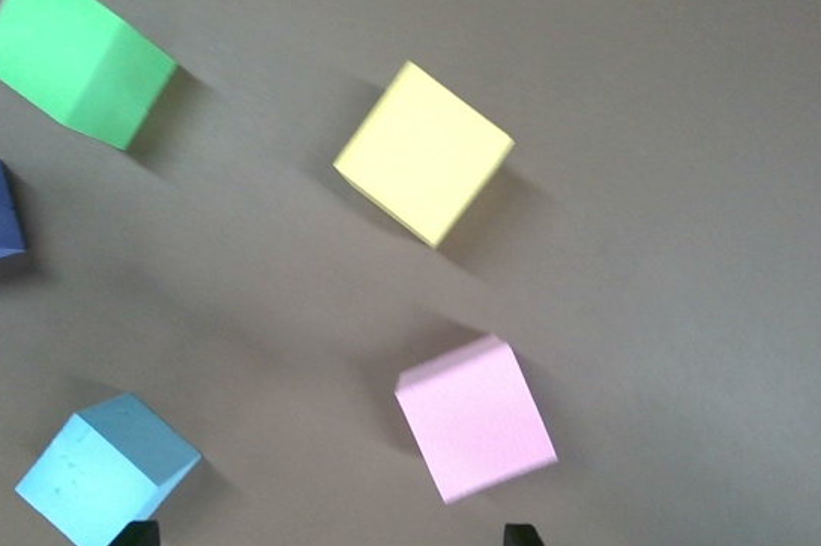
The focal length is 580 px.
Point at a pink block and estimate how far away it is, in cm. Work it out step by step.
Pixel: (476, 417)
Endpoints: (418, 444), (531, 393)
Size in the image = sqrt((531 - 418)^2 + (444 - 393)^2) = 124 px
Actual size: about 6.0 cm
Depth = focal length * actual size / size in the image = 580 * 6.0 / 124 = 28.1 cm
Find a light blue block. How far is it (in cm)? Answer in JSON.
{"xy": [108, 473], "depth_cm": 31.1}
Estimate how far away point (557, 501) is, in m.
0.35
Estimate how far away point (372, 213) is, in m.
0.34
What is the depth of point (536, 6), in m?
0.32
